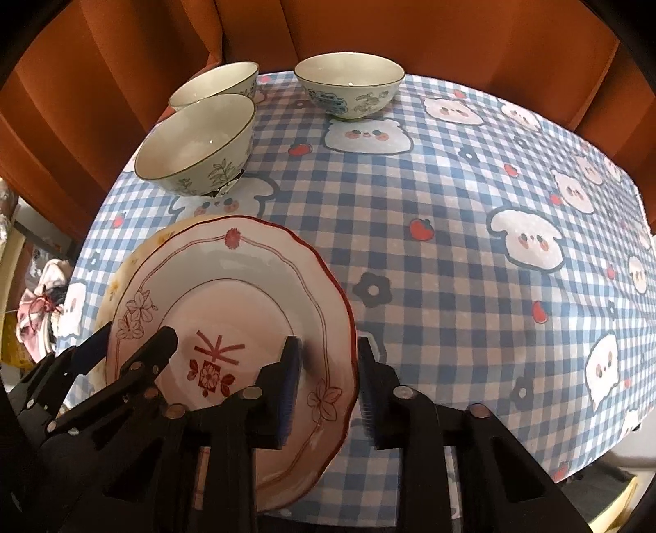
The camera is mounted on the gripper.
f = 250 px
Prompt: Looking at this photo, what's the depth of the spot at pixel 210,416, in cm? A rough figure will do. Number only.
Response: 6

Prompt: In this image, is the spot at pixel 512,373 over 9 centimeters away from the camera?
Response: yes

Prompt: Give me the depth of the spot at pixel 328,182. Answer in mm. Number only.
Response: 230

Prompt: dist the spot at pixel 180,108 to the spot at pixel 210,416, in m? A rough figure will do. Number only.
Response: 0.32

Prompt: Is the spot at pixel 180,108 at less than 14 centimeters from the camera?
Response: no

